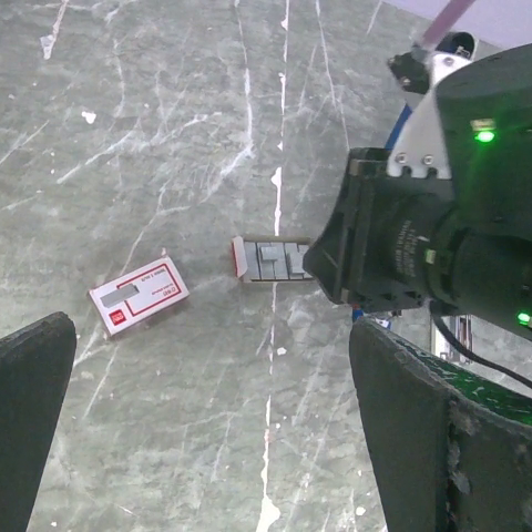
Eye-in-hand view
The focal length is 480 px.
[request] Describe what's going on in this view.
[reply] A wrist camera looks down at a grey marble-patterned surface with white cracks and chips. A white carton with red print lies near the middle left, and a small open tray holding grey pieces is right of center, partly hidden by a black robot arm or gripper with green lights. Two dark gripper fingers frame the bottom corners.
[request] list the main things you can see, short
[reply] white and red carton, open tray with grey pieces, black robot arm or gripper with green lights, dark gripper fingers, grey marbled surface
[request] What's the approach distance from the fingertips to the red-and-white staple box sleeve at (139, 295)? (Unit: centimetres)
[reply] 13.3 cm
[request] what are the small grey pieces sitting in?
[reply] a small open tray or box
